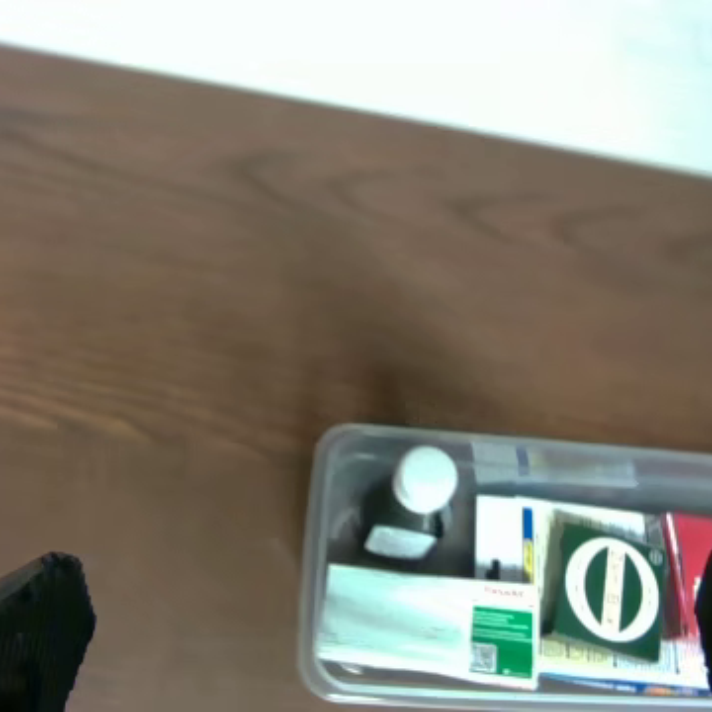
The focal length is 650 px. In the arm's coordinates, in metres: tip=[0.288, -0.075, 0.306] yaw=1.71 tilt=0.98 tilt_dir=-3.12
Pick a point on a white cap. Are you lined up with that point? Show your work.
White cap: at (424, 483)
Where the gripper would land if lowered straight down: (275, 684)
Gap right in the picture ≈ 0.060 m
Gap up in the picture ≈ 0.085 m
Picture right, in the arm's axes = (cos(yaw), sin(yaw)) = (cos(1.71), sin(1.71)) = (-0.139, 0.990)
Picture up, in the arm's axes = (-sin(yaw), cos(yaw)) = (-0.990, -0.139)
Move = gap right × picture right + gap up × picture up = 0.060 × (-0.139, 0.990) + 0.085 × (-0.990, -0.139) = (-0.092, 0.048) m
New position = tip + move = (0.288, -0.075) + (-0.092, 0.048) = (0.196, -0.027) m
Distance to move = √((-0.092)² + 0.048²) = 0.104 m
Lined up (within 0.02 m)? 0.104 ≥ 0.02, so no
